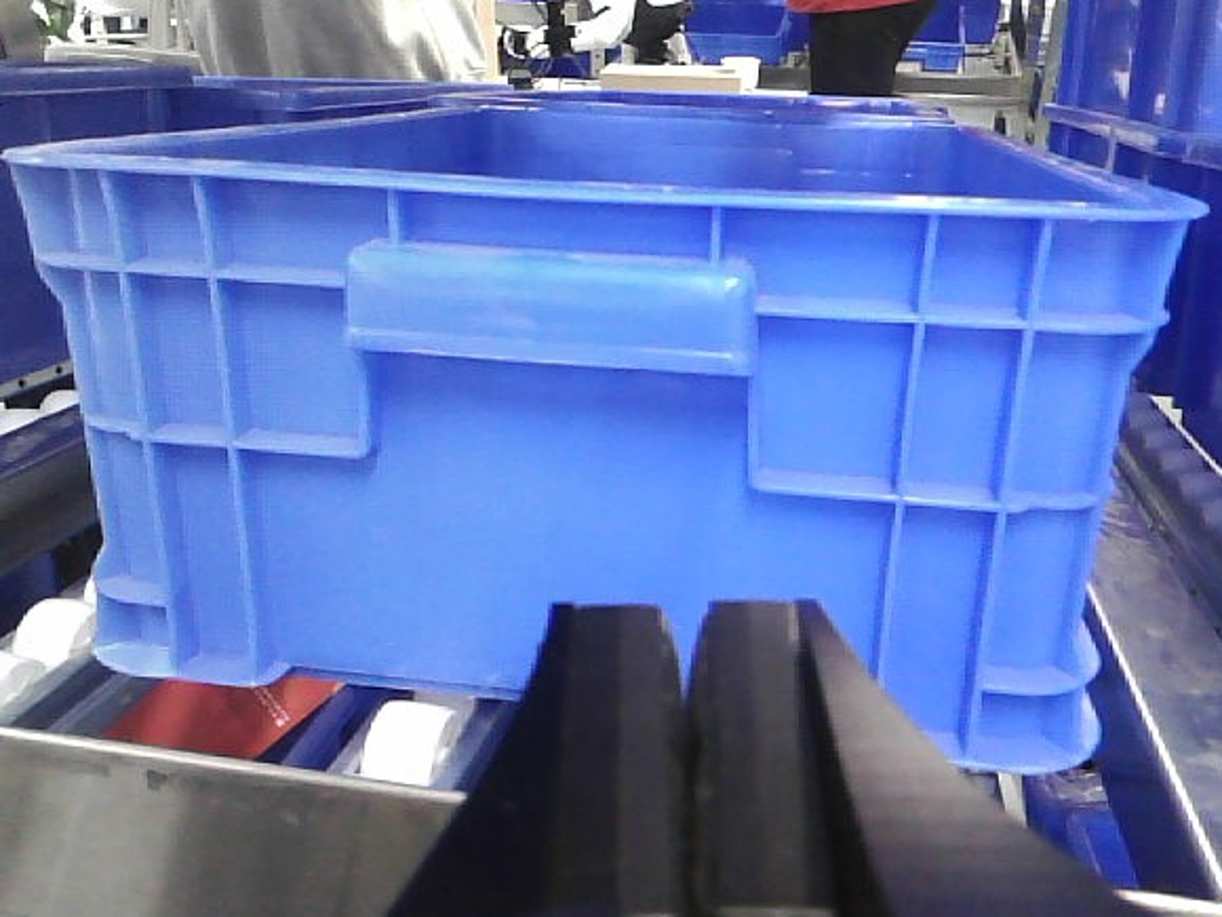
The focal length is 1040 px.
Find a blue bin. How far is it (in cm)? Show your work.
Location: (590, 424)
Endpoints: (67, 338), (1110, 455)
Size in pixels = sqrt((1110 - 67)^2 + (455 - 338)^2) = 1050 px
True size ≈ 28.6 cm
Distance from the camera = focal length * true size / size in pixels = 1040 * 28.6 / 1050 = 28.3 cm
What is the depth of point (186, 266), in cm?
27.2
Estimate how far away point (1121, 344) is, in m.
0.26
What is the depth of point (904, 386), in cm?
26.4
